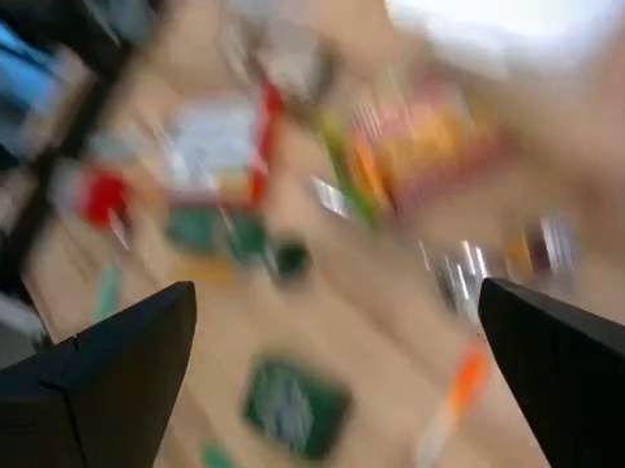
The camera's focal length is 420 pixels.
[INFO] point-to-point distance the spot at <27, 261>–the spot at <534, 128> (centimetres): 68.5
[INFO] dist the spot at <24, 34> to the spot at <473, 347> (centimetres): 56.1
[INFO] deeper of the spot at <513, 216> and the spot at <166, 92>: spot at <166, 92>
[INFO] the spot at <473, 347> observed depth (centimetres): 29.6
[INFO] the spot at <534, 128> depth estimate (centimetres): 29.9
